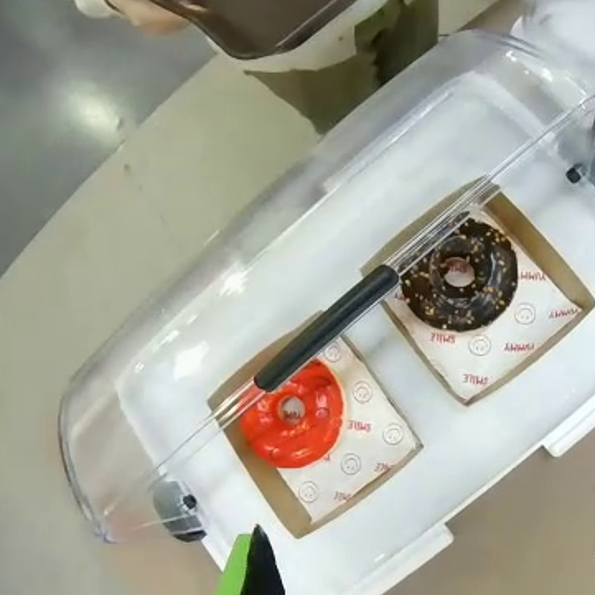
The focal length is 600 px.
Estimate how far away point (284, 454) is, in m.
0.47
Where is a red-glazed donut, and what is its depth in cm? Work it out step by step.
Position in the image: (290, 427)
Opposite edges: (257, 453), (340, 391)
Size in the image = √((340 − 257)² + (453 − 391)²) = 104 px
True size ≈ 8.6 cm
Distance = focal length × true size / size in the image = 600 × 8.6 / 104 = 49.6 cm
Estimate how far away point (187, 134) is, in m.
1.62
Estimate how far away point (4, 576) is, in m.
1.63
